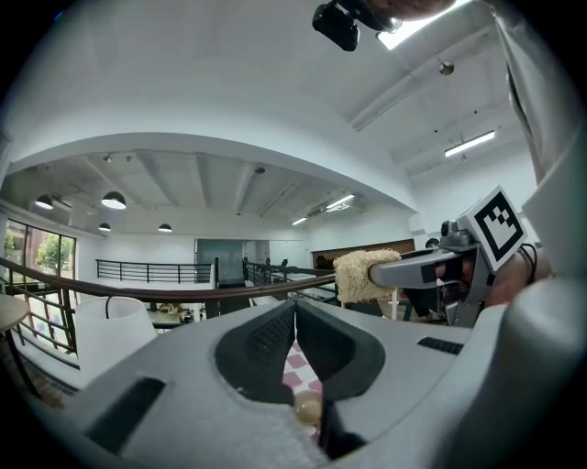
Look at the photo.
How do the scrubber at 366,276 and pixel 388,222 compare, which is closer to the camera?
the scrubber at 366,276
How do pixel 306,210 and pixel 187,171 compare, which is closer to the camera?
pixel 187,171
How do pixel 371,258 and pixel 224,216 compare, which is closer to the camera?
pixel 371,258
